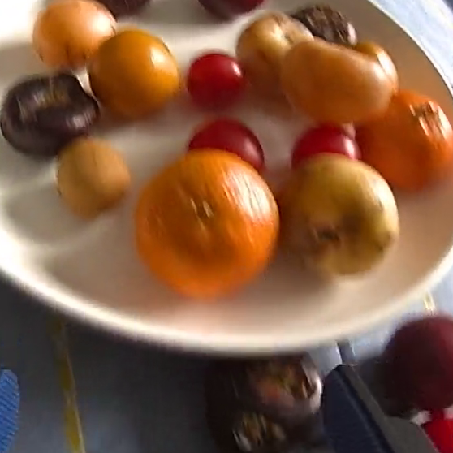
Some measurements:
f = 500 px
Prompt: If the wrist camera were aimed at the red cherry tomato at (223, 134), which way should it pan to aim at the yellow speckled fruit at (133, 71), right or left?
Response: Left.

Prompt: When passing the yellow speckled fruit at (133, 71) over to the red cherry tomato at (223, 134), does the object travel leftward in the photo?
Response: No.

